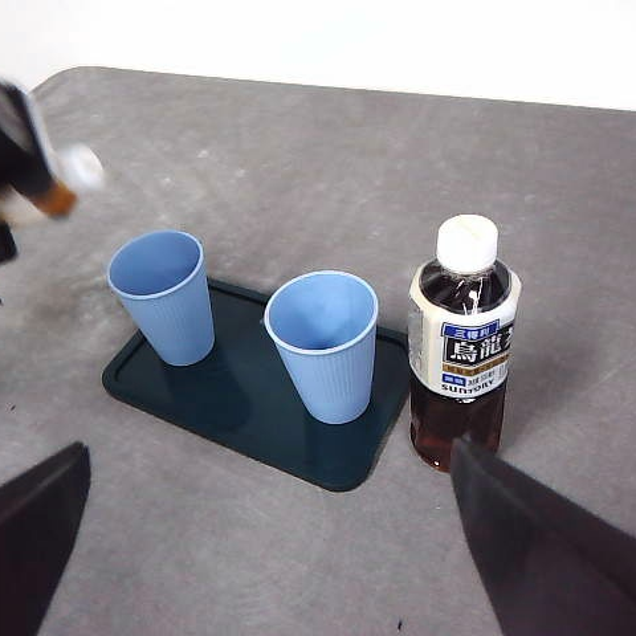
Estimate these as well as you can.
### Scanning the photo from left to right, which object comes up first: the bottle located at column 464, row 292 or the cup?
the cup

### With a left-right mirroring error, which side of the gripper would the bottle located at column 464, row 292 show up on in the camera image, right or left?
left

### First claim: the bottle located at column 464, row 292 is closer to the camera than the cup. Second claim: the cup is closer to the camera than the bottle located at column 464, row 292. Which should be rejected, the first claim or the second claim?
the second claim

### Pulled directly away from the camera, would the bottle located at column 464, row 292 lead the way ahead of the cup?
no

